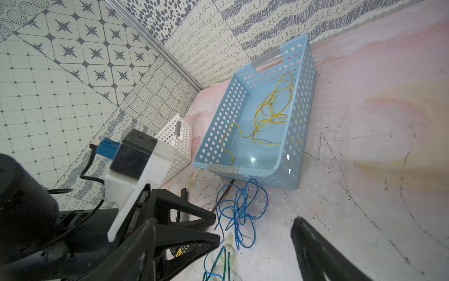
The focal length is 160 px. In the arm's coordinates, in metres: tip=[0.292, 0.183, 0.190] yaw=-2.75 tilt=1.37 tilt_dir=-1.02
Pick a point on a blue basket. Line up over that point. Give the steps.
Blue basket: at (264, 162)
Going straight down, the gripper lands at: (315, 277)
Error right in the image ≈ -0.025 m
Error up in the image ≈ 0.172 m
Image right, in the arm's axes = (cos(yaw), sin(yaw)) = (cos(-2.75), sin(-2.75)) = (-0.924, -0.382)
Image up, in the arm's axes = (-sin(yaw), cos(yaw)) = (0.382, -0.924)
Move = error right × image right + error up × image up = -0.025 × (-0.924, -0.382) + 0.172 × (0.382, -0.924) = (0.089, -0.149) m
Target = tip + move = (0.292, 0.183) + (0.089, -0.149) = (0.381, 0.034) m
Distance to move = √(0.089² + (-0.149)²) = 0.174 m
Already lined up (within 0.02 m)? 0.174 ≥ 0.02, so no
